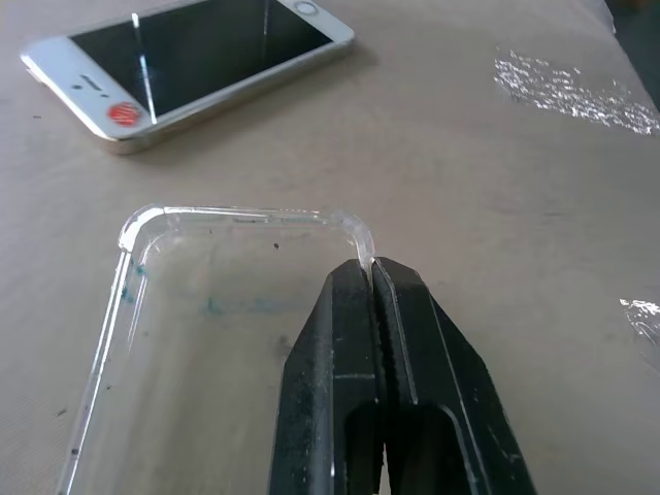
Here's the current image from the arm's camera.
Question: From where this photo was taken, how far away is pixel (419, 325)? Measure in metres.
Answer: about 0.067 metres

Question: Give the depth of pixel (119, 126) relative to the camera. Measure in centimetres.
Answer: about 13.0 centimetres

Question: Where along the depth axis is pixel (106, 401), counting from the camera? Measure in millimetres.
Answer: about 90 millimetres

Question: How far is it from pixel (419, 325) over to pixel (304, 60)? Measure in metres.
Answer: about 0.140 metres

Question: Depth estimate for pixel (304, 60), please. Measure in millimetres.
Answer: about 169 millimetres

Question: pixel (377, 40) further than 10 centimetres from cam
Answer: yep

